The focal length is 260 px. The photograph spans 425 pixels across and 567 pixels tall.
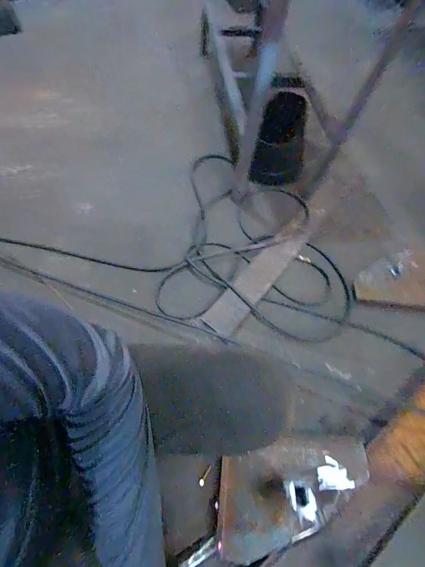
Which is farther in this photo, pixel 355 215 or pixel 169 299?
pixel 355 215

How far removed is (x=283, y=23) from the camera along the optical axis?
87.7cm

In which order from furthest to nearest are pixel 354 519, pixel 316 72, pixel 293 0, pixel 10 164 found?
pixel 10 164, pixel 316 72, pixel 293 0, pixel 354 519

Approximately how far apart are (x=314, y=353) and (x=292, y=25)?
1067mm

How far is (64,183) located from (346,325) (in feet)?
4.383

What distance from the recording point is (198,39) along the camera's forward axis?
1.223 metres

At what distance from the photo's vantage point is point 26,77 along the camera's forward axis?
3.839 ft

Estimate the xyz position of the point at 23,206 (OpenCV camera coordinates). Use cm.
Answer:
(-87.7, -35.8, 115.5)

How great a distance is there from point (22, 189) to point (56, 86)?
0.582m

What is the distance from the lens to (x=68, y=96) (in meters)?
1.239

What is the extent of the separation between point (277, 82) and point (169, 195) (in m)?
0.611

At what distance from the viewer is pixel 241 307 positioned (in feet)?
2.790

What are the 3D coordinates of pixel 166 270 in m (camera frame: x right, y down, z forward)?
(-0.164, -0.045, 0.899)

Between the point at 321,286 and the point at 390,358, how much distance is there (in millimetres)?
294

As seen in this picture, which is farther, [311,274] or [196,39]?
[196,39]

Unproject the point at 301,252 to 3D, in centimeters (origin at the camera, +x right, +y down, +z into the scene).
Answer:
(32.5, -11.3, 97.8)

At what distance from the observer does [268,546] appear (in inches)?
21.52

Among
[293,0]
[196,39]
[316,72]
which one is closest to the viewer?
[293,0]

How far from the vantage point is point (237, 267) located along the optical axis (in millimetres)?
918

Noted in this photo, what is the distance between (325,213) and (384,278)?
320 mm

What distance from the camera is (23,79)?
1.152 m

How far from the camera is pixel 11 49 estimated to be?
1.064 m

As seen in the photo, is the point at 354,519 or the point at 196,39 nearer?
the point at 354,519
